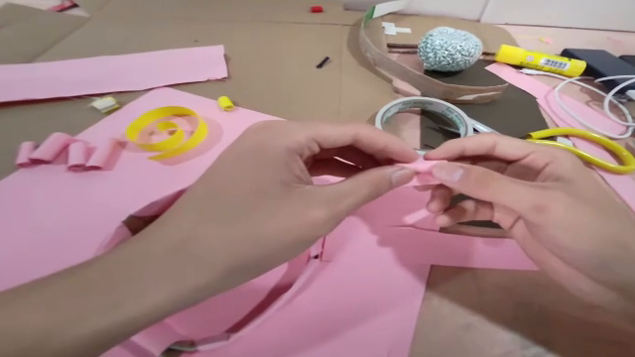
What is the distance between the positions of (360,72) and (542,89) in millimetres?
232

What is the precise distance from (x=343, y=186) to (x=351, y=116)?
171mm

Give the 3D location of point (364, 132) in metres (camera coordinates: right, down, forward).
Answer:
(0.024, -0.031, 0.163)

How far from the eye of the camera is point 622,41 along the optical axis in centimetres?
38.8

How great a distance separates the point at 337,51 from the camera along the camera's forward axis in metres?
0.354

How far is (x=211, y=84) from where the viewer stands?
33.2 centimetres

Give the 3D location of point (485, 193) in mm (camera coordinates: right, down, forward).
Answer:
(89, 13, 162)

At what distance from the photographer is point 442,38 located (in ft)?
0.979

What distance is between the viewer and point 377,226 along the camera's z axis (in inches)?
9.57

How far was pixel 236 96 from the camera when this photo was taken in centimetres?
32.1

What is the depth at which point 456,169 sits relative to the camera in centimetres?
17.6

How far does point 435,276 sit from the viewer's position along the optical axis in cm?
22.7

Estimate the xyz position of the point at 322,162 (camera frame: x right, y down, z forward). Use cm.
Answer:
(0.4, -1.4, 21.6)

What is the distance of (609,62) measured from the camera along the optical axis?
1.041 feet
